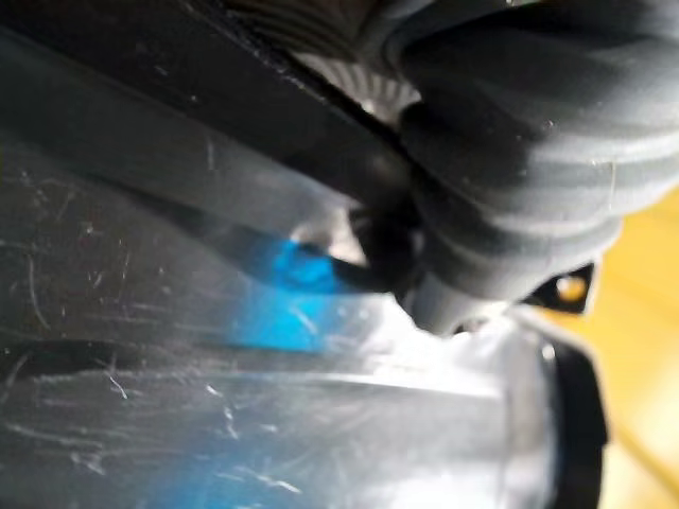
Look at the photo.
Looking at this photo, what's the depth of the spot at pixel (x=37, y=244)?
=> The range from the camera to the spot at pixel (x=37, y=244) is 3.1 inches.
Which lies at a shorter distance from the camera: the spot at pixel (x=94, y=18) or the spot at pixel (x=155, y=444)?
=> Between the spot at pixel (x=94, y=18) and the spot at pixel (x=155, y=444), the one that comes first in depth is the spot at pixel (x=94, y=18).
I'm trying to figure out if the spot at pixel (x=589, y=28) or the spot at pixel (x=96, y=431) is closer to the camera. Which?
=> Of the spot at pixel (x=589, y=28) and the spot at pixel (x=96, y=431), the camera is closer to the spot at pixel (x=589, y=28).
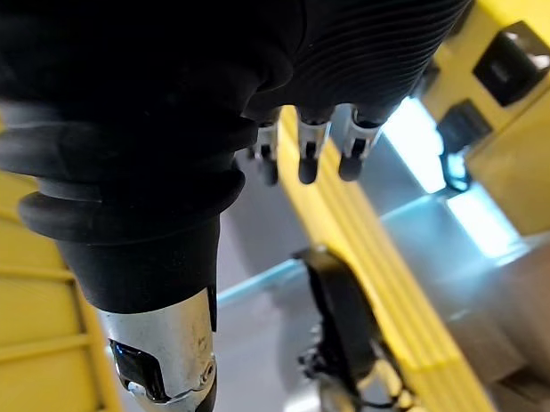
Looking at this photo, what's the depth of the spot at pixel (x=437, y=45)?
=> The range from the camera to the spot at pixel (x=437, y=45) is 3.4 inches.
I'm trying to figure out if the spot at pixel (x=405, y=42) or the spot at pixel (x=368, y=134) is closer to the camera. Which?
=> Of the spot at pixel (x=405, y=42) and the spot at pixel (x=368, y=134), the camera is closer to the spot at pixel (x=405, y=42).
